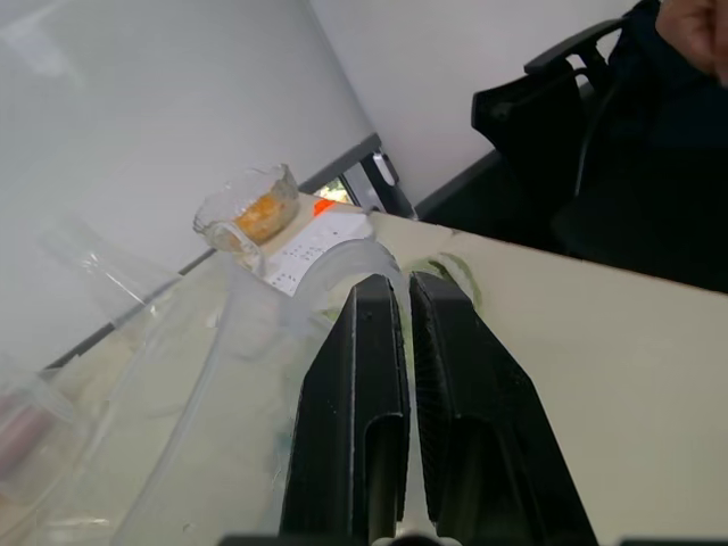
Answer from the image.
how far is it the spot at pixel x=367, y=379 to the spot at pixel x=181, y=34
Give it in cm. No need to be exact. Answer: 90
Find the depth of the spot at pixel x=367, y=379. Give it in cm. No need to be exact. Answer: 6
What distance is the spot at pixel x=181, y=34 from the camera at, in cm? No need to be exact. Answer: 78
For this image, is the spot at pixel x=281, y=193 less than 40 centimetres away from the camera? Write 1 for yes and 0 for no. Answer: 0
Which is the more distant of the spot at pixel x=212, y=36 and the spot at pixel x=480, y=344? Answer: spot at pixel x=212, y=36
